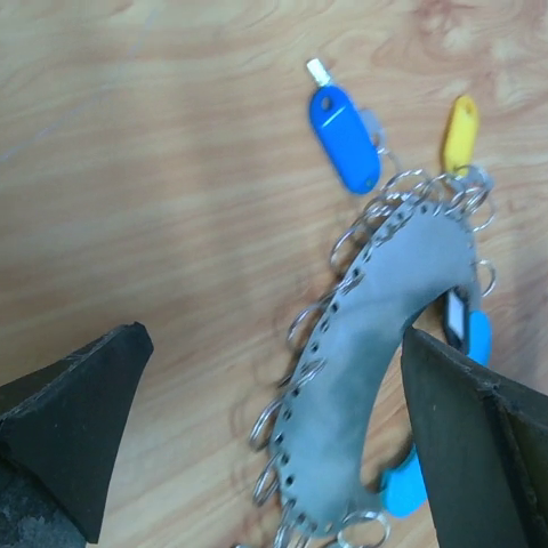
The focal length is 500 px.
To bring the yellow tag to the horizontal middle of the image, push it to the left.
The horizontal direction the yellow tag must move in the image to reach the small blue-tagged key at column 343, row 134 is left.
